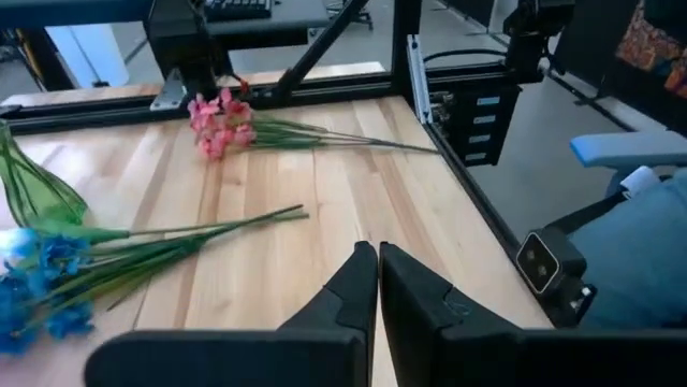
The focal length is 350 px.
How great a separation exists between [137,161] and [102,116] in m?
0.158

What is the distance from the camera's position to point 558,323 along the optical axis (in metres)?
0.297

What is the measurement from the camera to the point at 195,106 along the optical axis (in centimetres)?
53.8

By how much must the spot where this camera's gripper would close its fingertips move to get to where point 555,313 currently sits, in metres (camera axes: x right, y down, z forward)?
(0.171, 0.082, 0.189)

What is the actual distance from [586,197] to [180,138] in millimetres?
1761

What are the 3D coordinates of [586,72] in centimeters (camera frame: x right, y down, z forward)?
(165.6, -85.6, 237.1)

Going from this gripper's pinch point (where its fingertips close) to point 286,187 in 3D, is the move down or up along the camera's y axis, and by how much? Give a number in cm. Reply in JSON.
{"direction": "up", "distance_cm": 3.1}

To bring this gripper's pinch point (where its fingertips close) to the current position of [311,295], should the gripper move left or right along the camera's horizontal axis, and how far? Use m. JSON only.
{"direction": "left", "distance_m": 0.043}

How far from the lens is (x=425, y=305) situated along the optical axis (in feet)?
0.217

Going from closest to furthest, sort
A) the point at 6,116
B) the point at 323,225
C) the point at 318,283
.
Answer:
1. the point at 318,283
2. the point at 323,225
3. the point at 6,116

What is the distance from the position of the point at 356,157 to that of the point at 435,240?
0.180 meters

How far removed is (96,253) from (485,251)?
1.293 feet

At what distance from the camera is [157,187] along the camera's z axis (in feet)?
1.508

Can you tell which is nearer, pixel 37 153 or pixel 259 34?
pixel 37 153

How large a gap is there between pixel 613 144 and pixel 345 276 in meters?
0.690

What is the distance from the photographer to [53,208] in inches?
15.47

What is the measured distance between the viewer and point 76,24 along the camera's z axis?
0.769m

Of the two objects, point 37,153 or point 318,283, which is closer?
point 318,283

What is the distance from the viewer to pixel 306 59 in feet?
1.884

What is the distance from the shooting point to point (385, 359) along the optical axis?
28.1cm

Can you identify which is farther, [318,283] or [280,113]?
[280,113]

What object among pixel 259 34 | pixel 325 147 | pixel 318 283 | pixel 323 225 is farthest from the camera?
pixel 259 34

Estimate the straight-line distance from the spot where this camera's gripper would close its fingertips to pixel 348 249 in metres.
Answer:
0.262

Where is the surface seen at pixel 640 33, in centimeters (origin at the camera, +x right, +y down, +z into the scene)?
(165.5, -91.6, 193.7)

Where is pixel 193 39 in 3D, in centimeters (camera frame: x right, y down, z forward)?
(-23.1, -23.8, 52.2)

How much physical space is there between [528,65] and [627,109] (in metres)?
2.110

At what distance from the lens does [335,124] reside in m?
0.573
